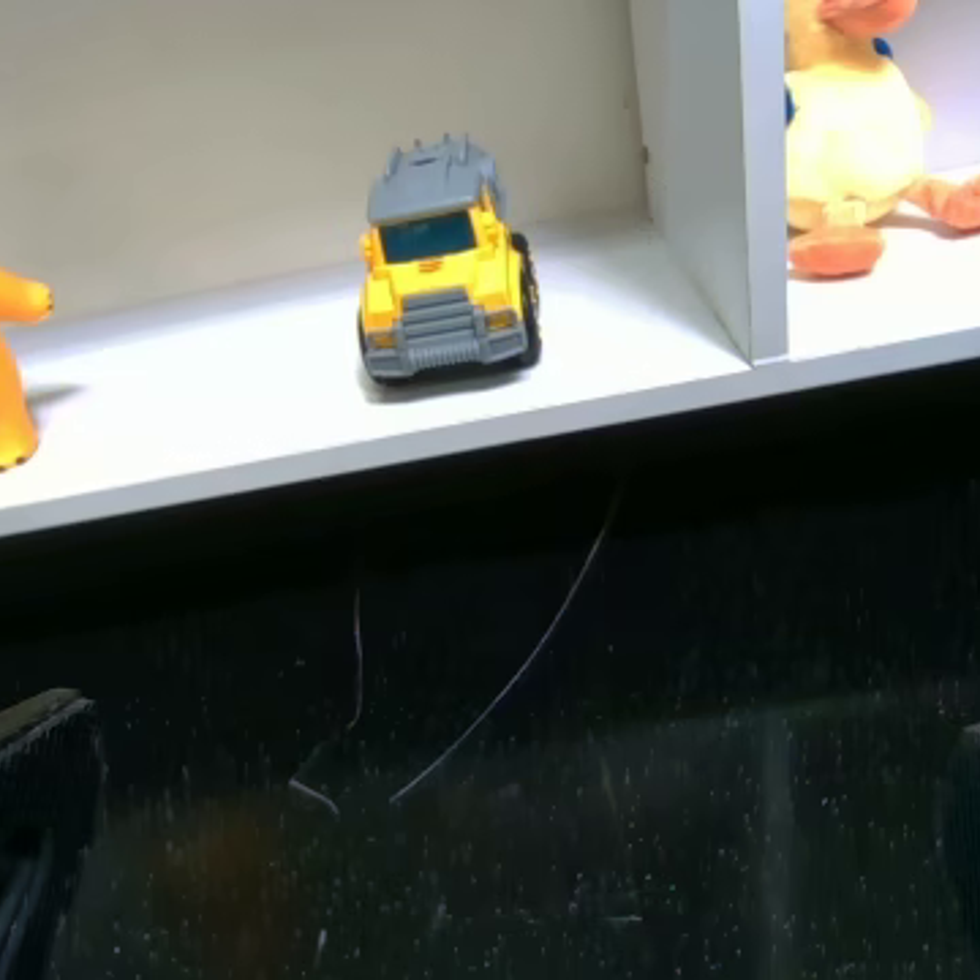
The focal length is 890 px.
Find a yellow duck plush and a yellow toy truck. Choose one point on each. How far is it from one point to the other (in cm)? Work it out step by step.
Yellow duck plush: pixel (856, 110), depth ≈ 33.3 cm
Yellow toy truck: pixel (450, 287), depth ≈ 29.6 cm
Gap in the image plane ≈ 17.1 cm
Depth gap = 33.3 - 29.6 = 3.7 cm
Straight-line distance = √(gap in the image plane² + depth gap²) = √(17.1² + 3.7²) = 17.5 cm
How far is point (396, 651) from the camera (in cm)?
34.7
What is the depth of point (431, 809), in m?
0.280
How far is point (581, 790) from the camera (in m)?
0.274
